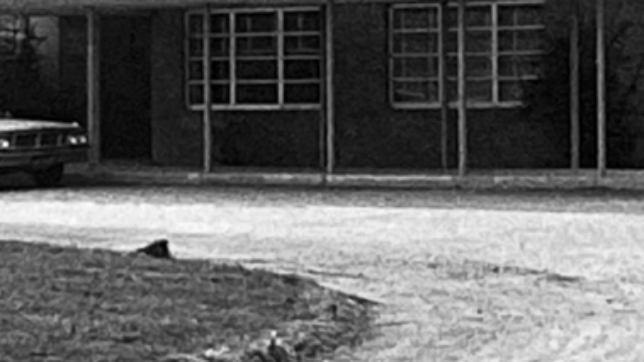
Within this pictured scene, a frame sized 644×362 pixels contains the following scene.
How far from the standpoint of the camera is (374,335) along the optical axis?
15.4m

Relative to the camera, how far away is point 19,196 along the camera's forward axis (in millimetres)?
31472

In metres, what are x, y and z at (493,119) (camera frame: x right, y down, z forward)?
(2.39, -0.85, 34.12)

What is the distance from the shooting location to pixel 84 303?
15.3 metres

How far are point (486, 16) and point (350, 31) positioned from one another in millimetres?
2110

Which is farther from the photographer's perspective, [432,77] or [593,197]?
[432,77]

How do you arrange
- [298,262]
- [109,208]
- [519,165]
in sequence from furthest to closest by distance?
[519,165] → [109,208] → [298,262]

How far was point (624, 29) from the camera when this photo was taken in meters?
33.3

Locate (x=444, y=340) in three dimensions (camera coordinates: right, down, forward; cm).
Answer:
(75, 98, 1506)

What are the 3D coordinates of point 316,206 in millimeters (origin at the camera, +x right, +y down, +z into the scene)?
(-60, 297, 28440)

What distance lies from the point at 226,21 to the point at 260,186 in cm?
395

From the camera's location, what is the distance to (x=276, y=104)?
1396 inches

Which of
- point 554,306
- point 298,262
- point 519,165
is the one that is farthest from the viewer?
point 519,165

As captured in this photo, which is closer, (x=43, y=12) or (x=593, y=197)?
(x=593, y=197)

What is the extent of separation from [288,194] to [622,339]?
1603cm

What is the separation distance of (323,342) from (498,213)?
487 inches

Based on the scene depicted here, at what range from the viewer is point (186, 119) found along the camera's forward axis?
119 ft

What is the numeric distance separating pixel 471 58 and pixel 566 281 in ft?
50.6

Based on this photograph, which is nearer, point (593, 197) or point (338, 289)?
point (338, 289)

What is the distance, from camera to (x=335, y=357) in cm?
1419

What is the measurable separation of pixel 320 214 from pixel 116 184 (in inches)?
285

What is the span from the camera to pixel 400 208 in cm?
2783

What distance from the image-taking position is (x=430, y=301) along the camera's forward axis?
17.5 m
